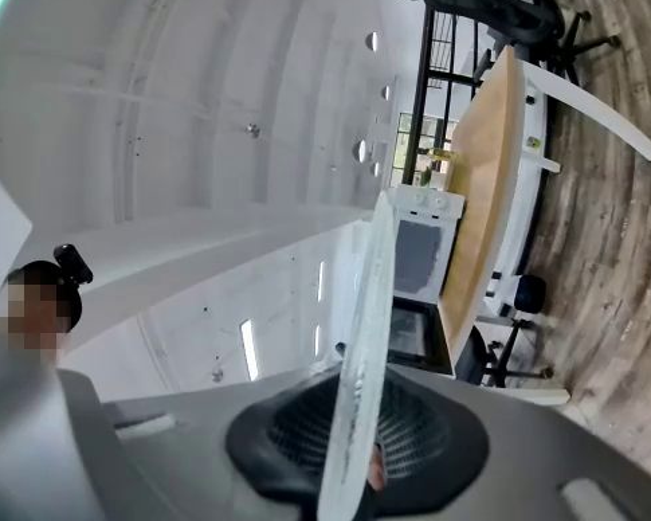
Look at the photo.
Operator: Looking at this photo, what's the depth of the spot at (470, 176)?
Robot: 0.570 m
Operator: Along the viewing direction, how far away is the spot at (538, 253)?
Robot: 0.895 m
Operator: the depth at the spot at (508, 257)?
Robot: 1.186 m
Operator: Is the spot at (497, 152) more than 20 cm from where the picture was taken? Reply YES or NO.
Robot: YES
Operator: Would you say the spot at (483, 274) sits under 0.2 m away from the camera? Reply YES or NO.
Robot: NO
